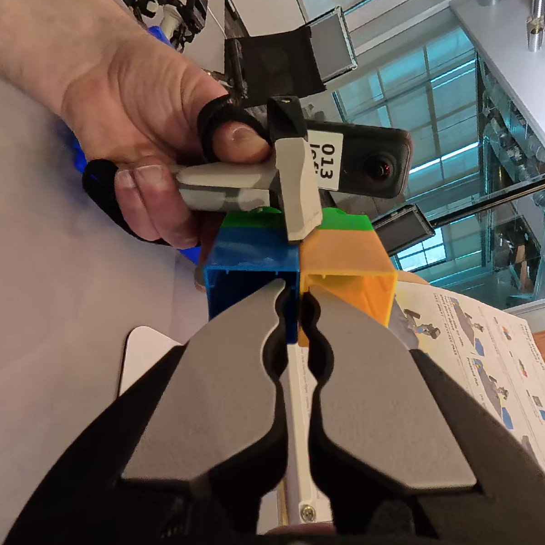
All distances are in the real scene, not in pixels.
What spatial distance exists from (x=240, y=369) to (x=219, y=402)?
0.037 ft

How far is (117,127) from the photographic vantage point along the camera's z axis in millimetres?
226

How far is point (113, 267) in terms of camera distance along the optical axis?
42.7 cm

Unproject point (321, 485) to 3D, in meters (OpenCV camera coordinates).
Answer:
(0.010, 0.045, 0.072)

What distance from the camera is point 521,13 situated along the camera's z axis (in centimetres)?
396.4

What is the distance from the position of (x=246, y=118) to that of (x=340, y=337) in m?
0.128

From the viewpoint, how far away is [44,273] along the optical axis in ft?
1.143

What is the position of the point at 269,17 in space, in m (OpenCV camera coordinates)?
(0.002, -3.054, 4.845)

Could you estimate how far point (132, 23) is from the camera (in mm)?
230

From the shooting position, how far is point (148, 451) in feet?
0.223

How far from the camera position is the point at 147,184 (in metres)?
0.203

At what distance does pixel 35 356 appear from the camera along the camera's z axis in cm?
31.0

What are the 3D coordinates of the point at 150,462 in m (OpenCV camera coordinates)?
(-0.022, 0.035, 0.066)

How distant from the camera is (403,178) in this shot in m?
0.254
